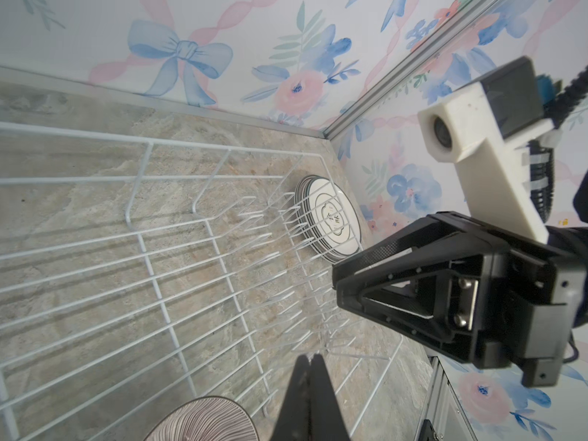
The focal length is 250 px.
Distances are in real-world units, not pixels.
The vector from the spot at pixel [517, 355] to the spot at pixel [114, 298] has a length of 33.0 cm.
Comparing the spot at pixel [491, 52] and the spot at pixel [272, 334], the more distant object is the spot at pixel [491, 52].
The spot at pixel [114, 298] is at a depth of 26.4 cm.
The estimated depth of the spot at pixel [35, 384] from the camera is 20.8 cm.
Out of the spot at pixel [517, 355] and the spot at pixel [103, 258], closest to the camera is the spot at pixel [517, 355].
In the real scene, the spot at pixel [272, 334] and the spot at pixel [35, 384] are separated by 24.1 cm, point to point.
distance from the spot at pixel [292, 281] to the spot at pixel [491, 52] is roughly 65.4 cm
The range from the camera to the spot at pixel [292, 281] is 44.1 cm.
